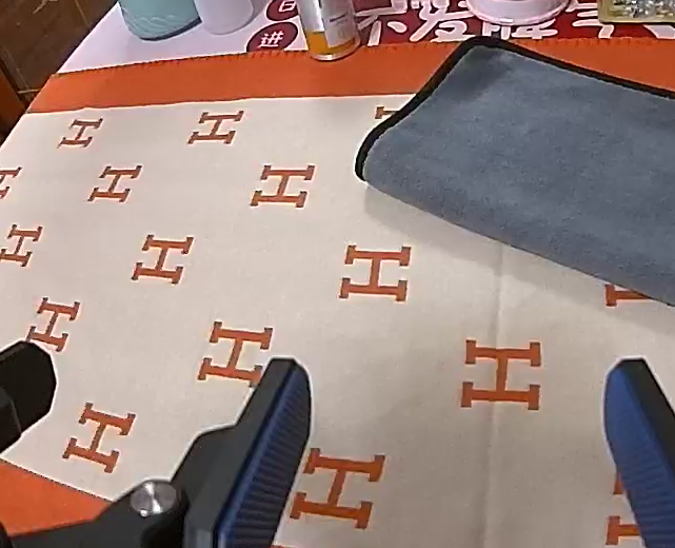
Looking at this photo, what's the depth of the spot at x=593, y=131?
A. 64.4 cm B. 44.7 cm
B. 44.7 cm
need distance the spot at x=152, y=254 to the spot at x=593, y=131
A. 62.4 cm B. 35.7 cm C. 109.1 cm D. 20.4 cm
B. 35.7 cm
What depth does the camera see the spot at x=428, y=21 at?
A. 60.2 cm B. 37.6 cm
A. 60.2 cm
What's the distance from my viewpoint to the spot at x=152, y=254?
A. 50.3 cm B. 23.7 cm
A. 50.3 cm
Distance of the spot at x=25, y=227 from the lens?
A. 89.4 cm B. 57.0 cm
B. 57.0 cm
